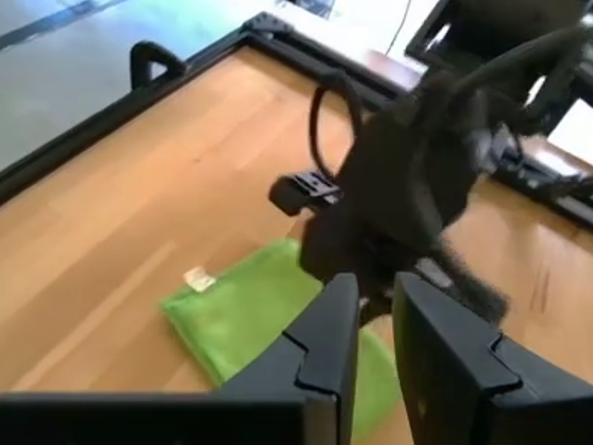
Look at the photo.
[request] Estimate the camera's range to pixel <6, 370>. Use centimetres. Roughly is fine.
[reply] 40 cm.
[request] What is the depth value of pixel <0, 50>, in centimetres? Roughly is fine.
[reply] 192 cm.
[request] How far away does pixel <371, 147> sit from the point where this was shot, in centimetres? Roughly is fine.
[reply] 24 cm.
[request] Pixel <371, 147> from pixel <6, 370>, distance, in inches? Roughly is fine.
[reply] 14 in.
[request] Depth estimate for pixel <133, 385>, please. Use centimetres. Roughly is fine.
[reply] 41 cm.
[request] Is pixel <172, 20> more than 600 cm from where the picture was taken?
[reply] No.
